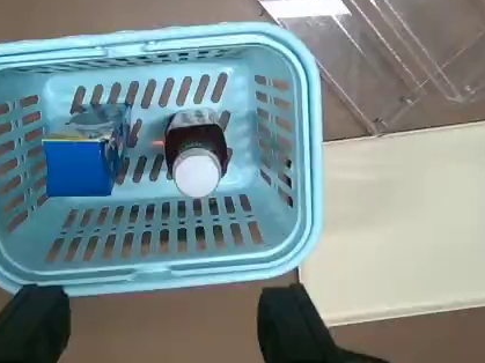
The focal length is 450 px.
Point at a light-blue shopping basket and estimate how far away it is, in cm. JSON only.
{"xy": [131, 43], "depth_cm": 37.4}
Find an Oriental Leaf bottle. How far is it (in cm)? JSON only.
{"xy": [197, 156], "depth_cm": 36.8}
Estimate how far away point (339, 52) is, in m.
0.549
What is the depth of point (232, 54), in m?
0.514
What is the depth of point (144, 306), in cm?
62.5
